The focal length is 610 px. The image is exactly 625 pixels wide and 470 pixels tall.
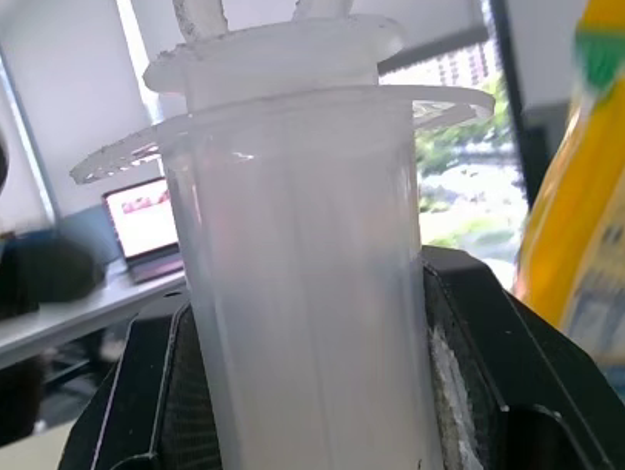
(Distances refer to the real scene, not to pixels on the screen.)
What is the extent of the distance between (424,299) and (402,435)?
0.018 m

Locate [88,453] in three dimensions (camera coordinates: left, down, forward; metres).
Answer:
(0.023, 0.023, 0.060)

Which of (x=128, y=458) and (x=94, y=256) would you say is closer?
(x=128, y=458)

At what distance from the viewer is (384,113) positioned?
0.249 feet

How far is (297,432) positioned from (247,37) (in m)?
0.050

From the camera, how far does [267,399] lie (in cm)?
7.8

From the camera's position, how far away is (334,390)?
7.8 cm

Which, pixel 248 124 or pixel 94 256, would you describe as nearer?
pixel 248 124

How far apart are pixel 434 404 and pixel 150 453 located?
42 millimetres

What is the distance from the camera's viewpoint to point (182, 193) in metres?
0.078

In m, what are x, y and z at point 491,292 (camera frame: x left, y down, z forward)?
(-0.022, 0.007, 0.077)

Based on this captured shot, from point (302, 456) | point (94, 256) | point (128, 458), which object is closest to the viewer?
point (128, 458)

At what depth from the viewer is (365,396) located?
0.259ft

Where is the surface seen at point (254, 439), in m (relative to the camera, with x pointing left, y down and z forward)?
(0.008, 0.027, 0.080)

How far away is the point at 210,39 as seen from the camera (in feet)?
0.245

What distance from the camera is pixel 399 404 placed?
0.081m

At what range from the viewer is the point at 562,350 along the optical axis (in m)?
0.068

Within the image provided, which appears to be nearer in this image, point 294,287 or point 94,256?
point 294,287

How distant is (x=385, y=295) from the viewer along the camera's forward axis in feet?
0.258

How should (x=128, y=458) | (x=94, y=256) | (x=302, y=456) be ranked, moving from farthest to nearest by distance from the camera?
(x=94, y=256) → (x=302, y=456) → (x=128, y=458)

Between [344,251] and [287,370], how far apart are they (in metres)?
0.017
